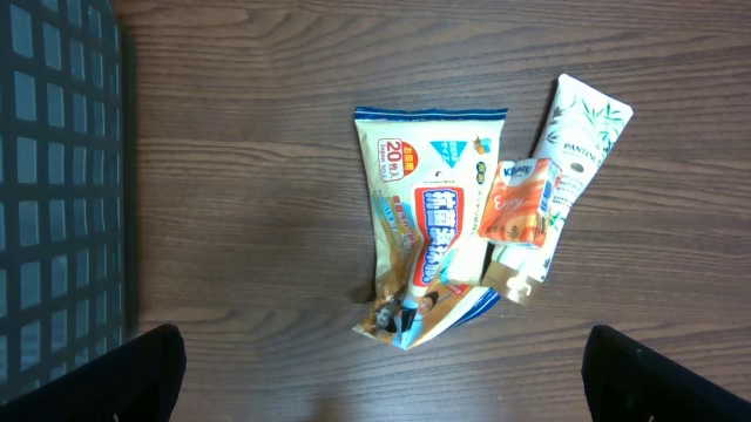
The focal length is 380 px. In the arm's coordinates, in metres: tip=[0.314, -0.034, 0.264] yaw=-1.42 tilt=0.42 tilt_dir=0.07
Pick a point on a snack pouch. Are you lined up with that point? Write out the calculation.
Snack pouch: at (428, 147)
Going straight down, the gripper lands at: (364, 237)
Gap right in the image ≈ 0.054 m
Gap up in the image ≈ 0.082 m
Image right, in the arm's axes = (cos(yaw), sin(yaw)) = (cos(-1.42), sin(-1.42)) = (0.150, -0.989)
Image up, in the arm's axes = (-sin(yaw), cos(yaw)) = (0.989, 0.150)
Move = gap right × image right + gap up × image up = 0.054 × (0.150, -0.989) + 0.082 × (0.989, 0.150) = (0.089, -0.041) m
New position = tip + move = (0.314, -0.034) + (0.089, -0.041) = (0.403, -0.075) m
Distance to move = √(0.089² + (-0.041)²) = 0.098 m
Lined up (within 0.02 m)? 0.098 ≥ 0.02, so no
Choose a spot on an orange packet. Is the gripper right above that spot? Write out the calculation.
Orange packet: at (514, 222)
Going straight down, the gripper lands at: (364, 237)
Gap right in the image ≈ 0.128 m
Gap up in the image ≈ 0.018 m
Image right, in the arm's axes = (cos(yaw), sin(yaw)) = (cos(-1.42), sin(-1.42)) = (0.150, -0.989)
Image up, in the arm's axes = (-sin(yaw), cos(yaw)) = (0.989, 0.150)
Move = gap right × image right + gap up × image up = 0.128 × (0.150, -0.989) + 0.018 × (0.989, 0.150) = (0.037, -0.124) m
New position = tip + move = (0.314, -0.034) + (0.037, -0.124) = (0.351, -0.158) m
Distance to move = √(0.037² + (-0.124)²) = 0.129 m
Lined up (within 0.02 m)? 0.129 ≥ 0.02, so no
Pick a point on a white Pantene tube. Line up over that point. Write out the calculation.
White Pantene tube: at (588, 117)
Going straight down, the gripper lands at: (364, 237)
Gap right in the image ≈ 0.200 m
Gap up in the image ≈ 0.112 m
Image right, in the arm's axes = (cos(yaw), sin(yaw)) = (cos(-1.42), sin(-1.42)) = (0.150, -0.989)
Image up, in the arm's axes = (-sin(yaw), cos(yaw)) = (0.989, 0.150)
Move = gap right × image right + gap up × image up = 0.200 × (0.150, -0.989) + 0.112 × (0.989, 0.150) = (0.141, -0.181) m
New position = tip + move = (0.314, -0.034) + (0.141, -0.181) = (0.455, -0.215) m
Distance to move = √(0.141² + (-0.181)²) = 0.229 m
Lined up before the move (within 0.02 m)? 0.229 ≥ 0.02, so no
